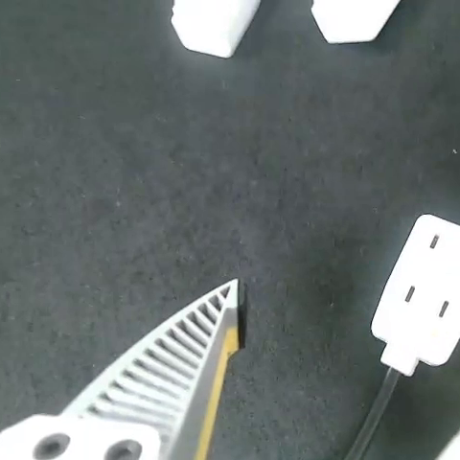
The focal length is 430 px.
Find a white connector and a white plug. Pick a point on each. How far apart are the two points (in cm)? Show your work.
White connector: at (346, 21), depth ≈ 20.3 cm
White plug: at (442, 270), depth ≈ 14.9 cm
Offset in the image plane ≈ 11.2 cm
Depth offset = 20.3 - 14.9 = 5.4 cm
Straight-line distance = √(offset in the image plane² + depth offset²) = √(11.2² + 5.4²) = 12.4 cm
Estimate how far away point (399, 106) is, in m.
0.19
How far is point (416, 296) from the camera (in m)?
0.15
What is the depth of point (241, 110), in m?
0.21
